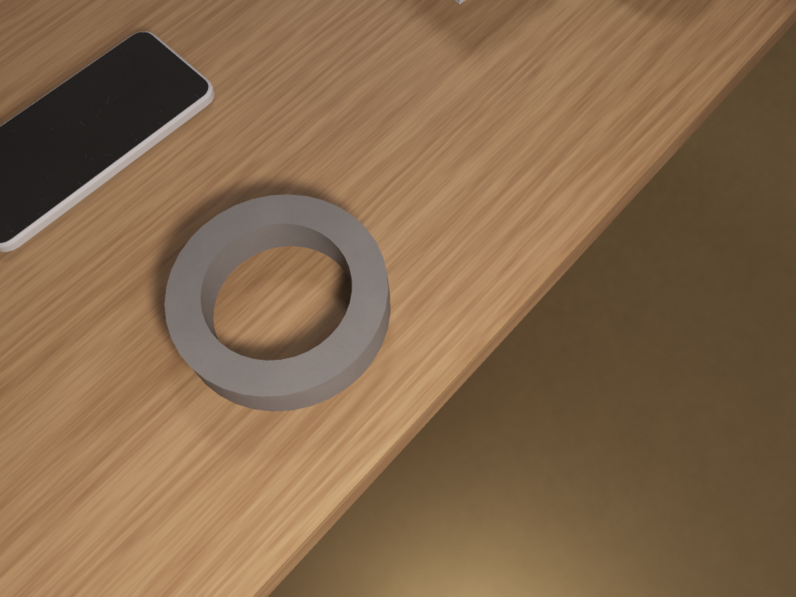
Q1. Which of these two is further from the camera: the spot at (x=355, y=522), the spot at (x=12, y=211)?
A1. The spot at (x=355, y=522)

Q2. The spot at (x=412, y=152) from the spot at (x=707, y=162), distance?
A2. 1.22 meters

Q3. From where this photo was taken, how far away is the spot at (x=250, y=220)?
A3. 0.39 meters

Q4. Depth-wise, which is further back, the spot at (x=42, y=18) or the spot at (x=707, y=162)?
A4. The spot at (x=707, y=162)

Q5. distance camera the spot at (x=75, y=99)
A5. 0.45 meters

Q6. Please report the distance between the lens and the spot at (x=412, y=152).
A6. 0.43 meters

